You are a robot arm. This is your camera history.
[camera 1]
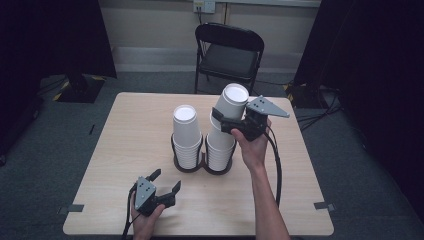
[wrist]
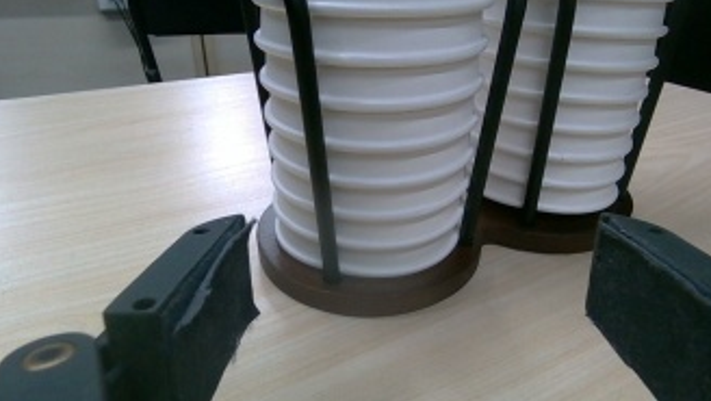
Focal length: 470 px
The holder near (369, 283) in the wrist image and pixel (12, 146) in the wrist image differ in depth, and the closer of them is the holder near (369, 283) in the wrist image.
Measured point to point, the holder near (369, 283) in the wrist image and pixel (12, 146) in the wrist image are 291 mm apart.
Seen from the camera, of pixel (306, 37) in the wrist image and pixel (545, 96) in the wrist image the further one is pixel (545, 96) in the wrist image.
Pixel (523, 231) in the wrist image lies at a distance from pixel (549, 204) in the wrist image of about 17 mm.
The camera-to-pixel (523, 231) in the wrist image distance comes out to 226 mm.
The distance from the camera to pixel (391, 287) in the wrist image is 190 mm.
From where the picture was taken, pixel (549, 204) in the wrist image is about 223 mm away.
